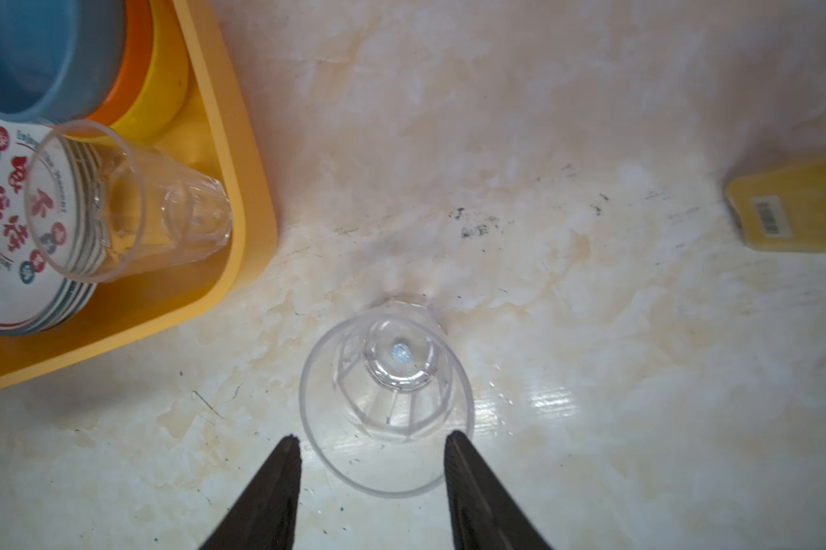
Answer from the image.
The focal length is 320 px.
Is the blue bowl at pixel (32, 54) beyond where the jaws end up after a 20in advance along their pointing direction? Reply YES or NO.
NO

Figure out the distance from the fingertips to the yellow plastic bin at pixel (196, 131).
10.4in

If you want to line up with the orange bowl at pixel (140, 26), is it a left or a right move?
left

